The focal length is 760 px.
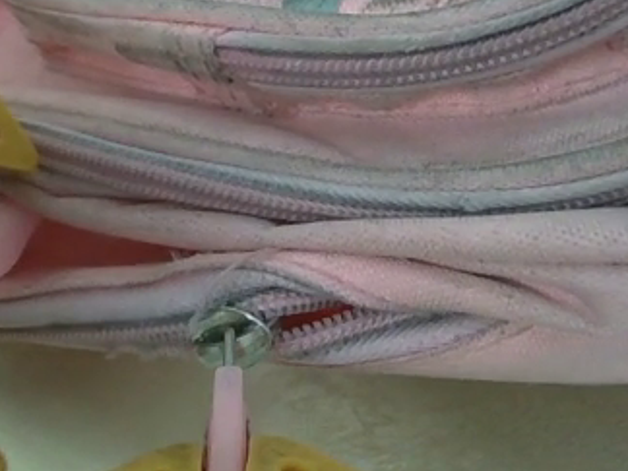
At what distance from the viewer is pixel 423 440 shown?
18.3 centimetres

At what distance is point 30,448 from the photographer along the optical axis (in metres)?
0.204

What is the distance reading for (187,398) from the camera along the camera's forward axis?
0.201m

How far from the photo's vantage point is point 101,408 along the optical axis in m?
0.205

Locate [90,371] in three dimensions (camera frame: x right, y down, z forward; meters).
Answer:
(-0.064, 0.039, 0.211)

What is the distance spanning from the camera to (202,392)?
0.201m

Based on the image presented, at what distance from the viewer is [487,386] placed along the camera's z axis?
18.5 cm

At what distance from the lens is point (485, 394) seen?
18.4 cm

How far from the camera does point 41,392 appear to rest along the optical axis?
211 mm

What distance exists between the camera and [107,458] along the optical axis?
0.198m
